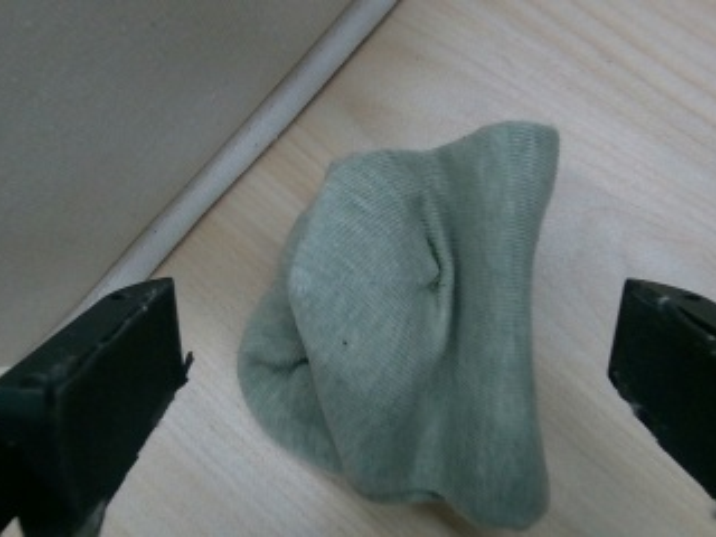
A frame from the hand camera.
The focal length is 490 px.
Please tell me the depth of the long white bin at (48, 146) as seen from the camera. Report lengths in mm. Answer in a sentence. From the lens, the long white bin at (48, 146) is about 87 millimetres away.
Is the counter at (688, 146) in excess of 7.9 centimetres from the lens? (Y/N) Y
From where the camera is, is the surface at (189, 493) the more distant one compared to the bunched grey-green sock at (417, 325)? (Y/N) Y
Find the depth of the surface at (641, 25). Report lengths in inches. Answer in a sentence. The depth of the surface at (641, 25) is 5.6 inches.
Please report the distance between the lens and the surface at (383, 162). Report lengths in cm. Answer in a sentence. From where the picture was taken, the surface at (383, 162) is about 9.2 centimetres away.
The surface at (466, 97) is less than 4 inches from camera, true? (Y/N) N
